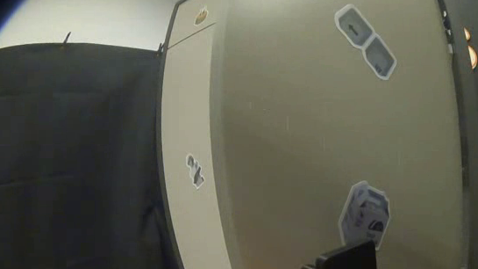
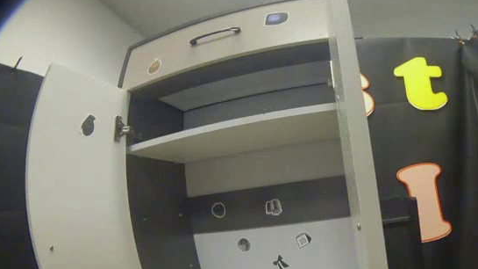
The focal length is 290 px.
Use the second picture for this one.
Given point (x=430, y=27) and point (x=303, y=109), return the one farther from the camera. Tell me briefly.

I'd go with point (x=430, y=27).

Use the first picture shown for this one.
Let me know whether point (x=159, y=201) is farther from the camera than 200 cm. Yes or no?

No.

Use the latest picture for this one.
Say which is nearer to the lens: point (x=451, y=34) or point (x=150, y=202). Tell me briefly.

Point (x=150, y=202) is closer.

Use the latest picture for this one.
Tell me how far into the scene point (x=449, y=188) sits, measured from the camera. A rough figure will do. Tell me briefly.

Roughly 78 cm.

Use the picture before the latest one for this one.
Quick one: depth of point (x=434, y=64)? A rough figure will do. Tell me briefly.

22 cm or so.

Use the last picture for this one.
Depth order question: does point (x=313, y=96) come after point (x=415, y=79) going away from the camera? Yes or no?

No.

